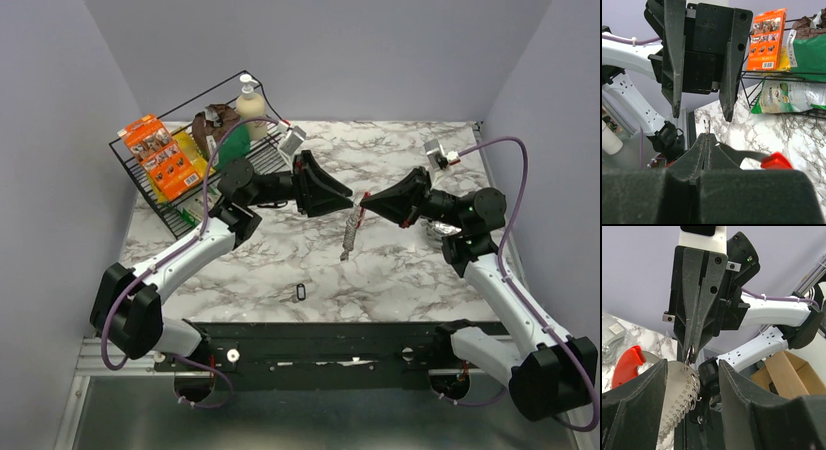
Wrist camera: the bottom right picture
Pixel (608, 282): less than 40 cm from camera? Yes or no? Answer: No.
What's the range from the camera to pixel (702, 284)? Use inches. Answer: 7.7 in.
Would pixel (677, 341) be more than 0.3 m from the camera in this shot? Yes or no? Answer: Yes.
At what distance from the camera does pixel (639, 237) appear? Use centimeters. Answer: 55.0 cm.
